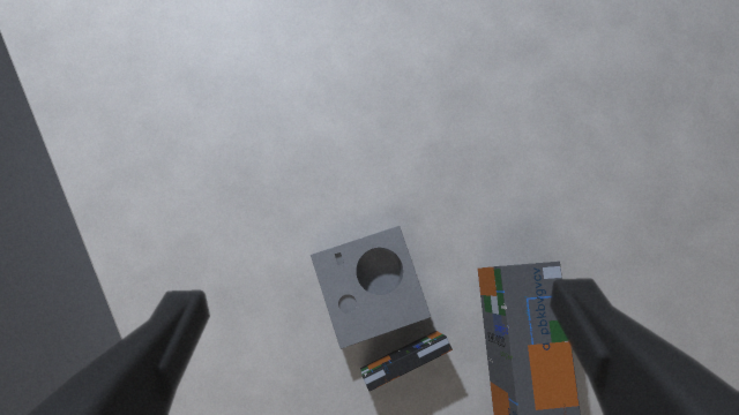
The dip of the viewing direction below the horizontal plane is 81 degrees.
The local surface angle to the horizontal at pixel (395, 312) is 0 degrees.
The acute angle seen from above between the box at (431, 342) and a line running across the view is 25 degrees.
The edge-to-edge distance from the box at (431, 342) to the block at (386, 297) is 1.9 centimetres.
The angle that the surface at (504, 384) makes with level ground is 90 degrees.
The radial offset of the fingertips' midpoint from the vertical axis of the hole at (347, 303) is 1.6 centimetres.
